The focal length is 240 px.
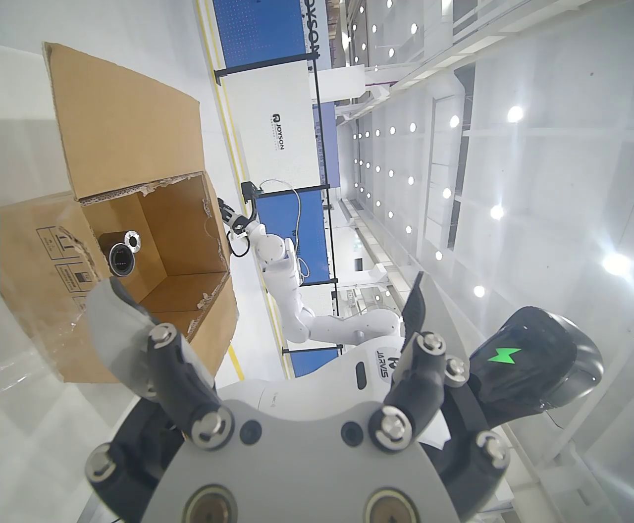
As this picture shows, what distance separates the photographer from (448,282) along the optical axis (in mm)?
6579

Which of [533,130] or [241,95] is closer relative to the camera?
[241,95]

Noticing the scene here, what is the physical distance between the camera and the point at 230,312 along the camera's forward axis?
53.6 cm

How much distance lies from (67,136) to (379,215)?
370.72 inches

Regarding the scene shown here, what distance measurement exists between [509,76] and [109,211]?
6.661 meters

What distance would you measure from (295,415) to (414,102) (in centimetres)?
850.0

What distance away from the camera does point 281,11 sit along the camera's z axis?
213.9 centimetres

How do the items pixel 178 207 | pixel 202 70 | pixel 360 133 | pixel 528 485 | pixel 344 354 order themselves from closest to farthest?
pixel 178 207, pixel 344 354, pixel 202 70, pixel 528 485, pixel 360 133

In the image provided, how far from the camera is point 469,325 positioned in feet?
19.219

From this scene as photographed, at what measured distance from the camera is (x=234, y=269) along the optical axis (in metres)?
2.698

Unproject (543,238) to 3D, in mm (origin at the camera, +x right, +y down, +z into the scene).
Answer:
(4497, -500, 4161)

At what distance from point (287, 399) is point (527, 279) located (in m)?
6.060

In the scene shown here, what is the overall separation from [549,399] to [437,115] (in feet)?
25.025

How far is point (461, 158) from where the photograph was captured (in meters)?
5.656

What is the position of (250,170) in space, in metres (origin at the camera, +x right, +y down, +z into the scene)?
(-0.638, -1.167, 2.879)

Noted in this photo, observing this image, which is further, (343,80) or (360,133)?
(360,133)

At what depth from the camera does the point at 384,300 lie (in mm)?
7333

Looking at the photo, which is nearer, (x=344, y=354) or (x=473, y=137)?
(x=344, y=354)

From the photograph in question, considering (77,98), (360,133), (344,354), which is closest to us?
(77,98)

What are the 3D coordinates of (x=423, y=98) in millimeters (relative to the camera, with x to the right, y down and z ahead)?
(3299, -4573, 6230)

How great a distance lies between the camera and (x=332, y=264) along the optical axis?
3616mm

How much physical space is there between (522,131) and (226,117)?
5.288m

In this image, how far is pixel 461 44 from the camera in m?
4.178
